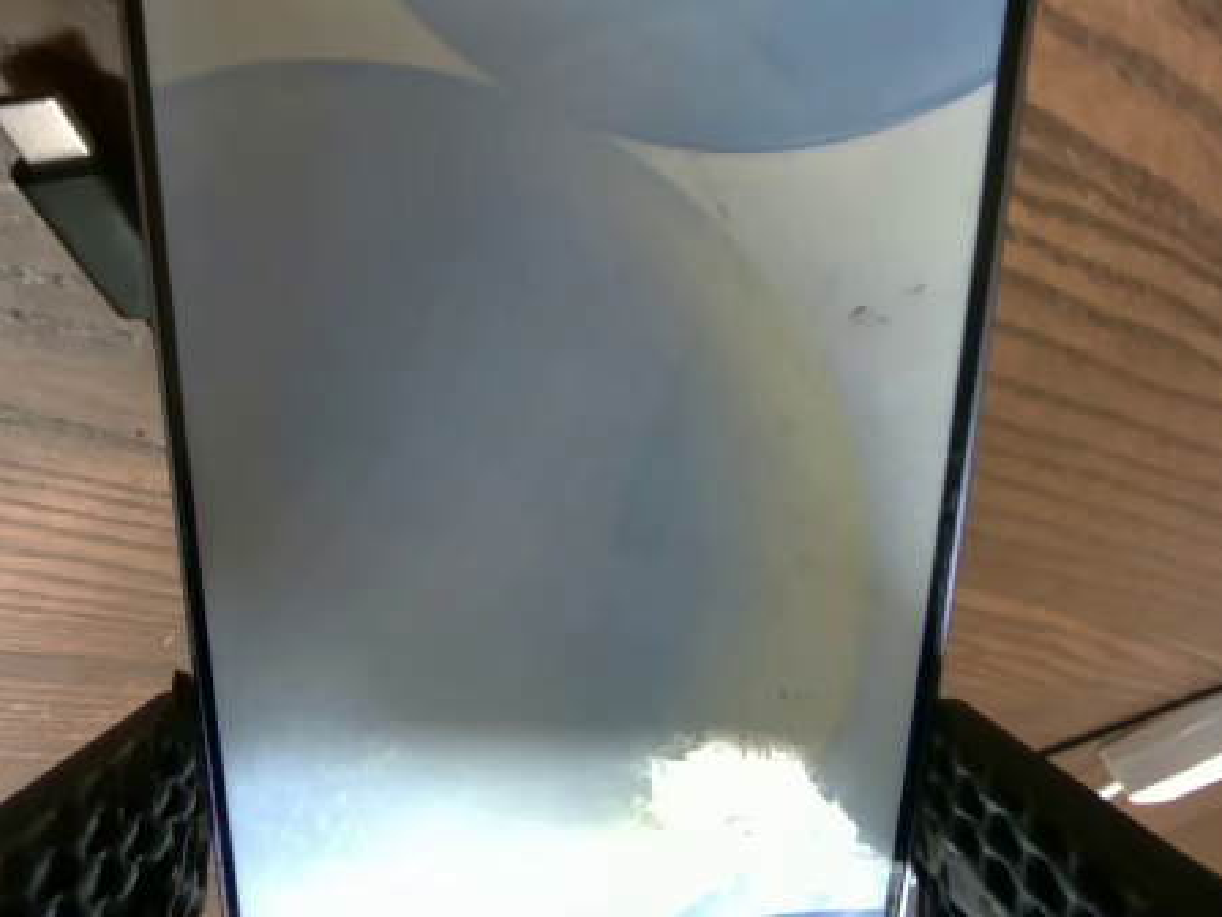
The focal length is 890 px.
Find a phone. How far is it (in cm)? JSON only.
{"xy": [574, 178], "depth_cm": 7.1}
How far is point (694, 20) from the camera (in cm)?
6.8
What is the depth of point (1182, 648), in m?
0.333
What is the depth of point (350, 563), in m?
0.081
